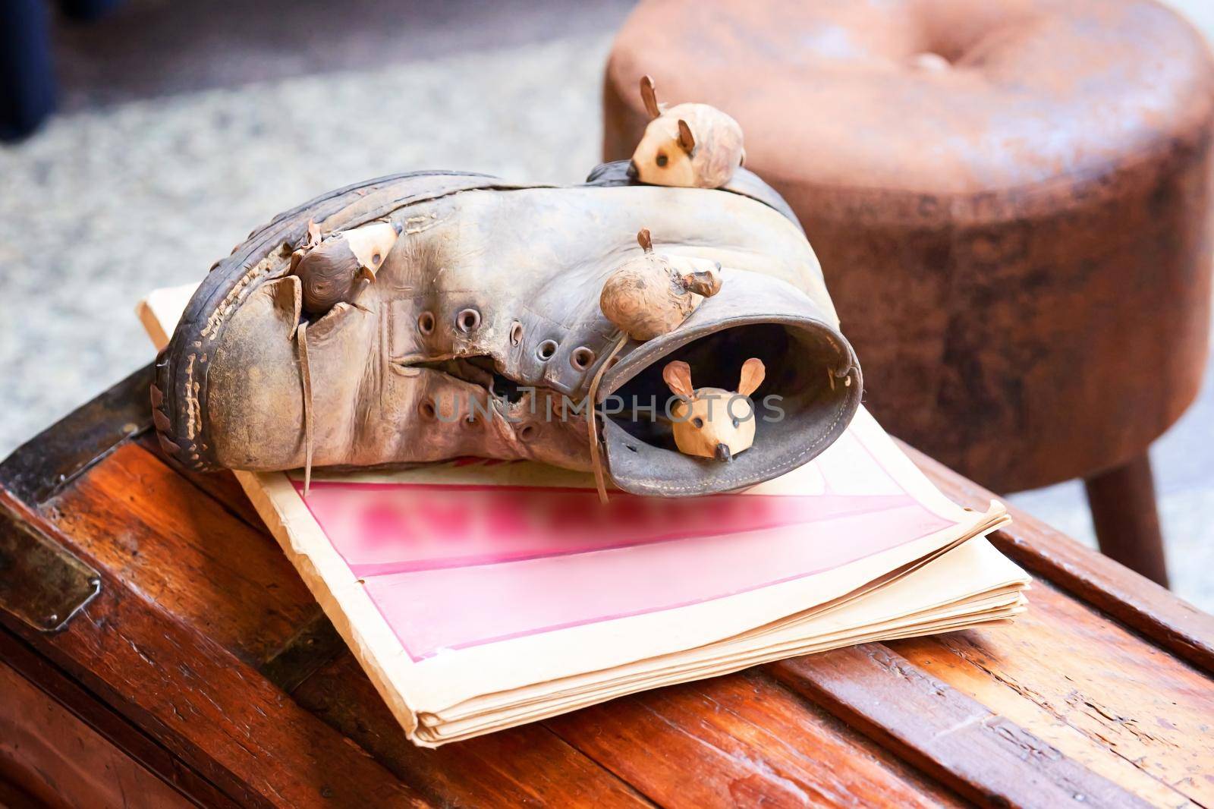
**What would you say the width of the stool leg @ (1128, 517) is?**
approx. 3.8 cm

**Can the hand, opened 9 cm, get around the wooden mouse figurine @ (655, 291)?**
yep

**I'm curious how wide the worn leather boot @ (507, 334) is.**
approx. 11.2 cm

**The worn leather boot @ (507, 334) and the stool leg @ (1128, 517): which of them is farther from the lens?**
the stool leg

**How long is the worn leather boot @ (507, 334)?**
approx. 27.3 cm

